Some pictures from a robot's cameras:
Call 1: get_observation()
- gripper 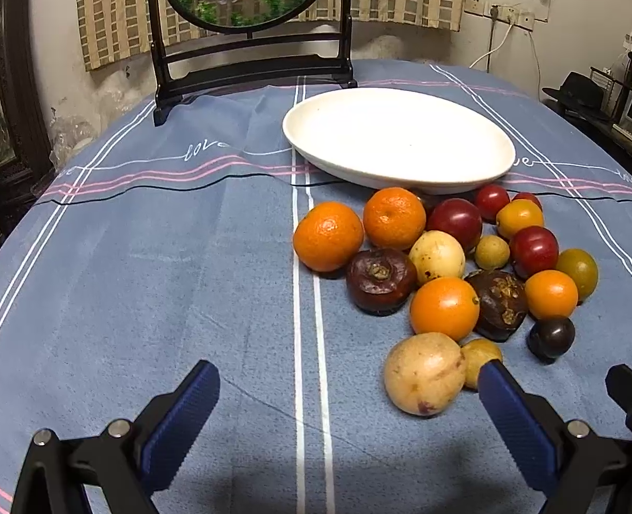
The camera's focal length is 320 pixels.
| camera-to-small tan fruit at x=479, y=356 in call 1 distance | 138 mm. |
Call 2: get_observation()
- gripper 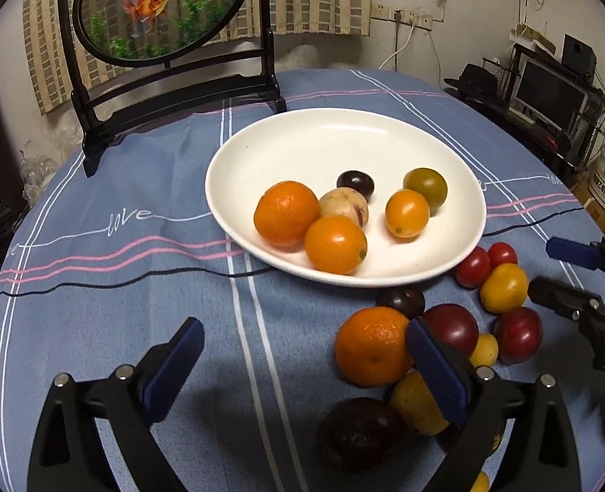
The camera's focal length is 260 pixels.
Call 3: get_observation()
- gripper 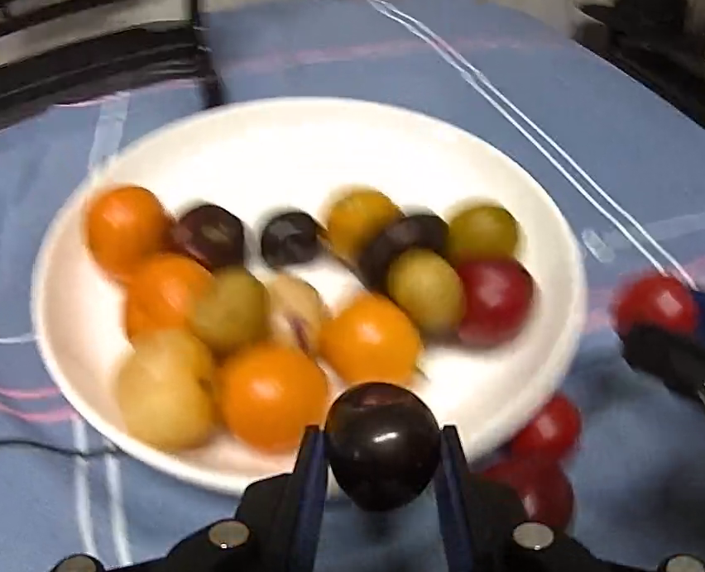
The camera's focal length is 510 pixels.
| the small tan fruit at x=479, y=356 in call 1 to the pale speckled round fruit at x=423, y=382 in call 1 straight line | 37 mm. |
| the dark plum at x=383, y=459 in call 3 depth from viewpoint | 103 mm. |
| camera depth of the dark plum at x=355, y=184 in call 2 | 199 mm. |
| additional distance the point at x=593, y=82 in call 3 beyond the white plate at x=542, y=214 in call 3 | 180 mm. |
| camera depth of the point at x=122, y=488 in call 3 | 170 mm. |
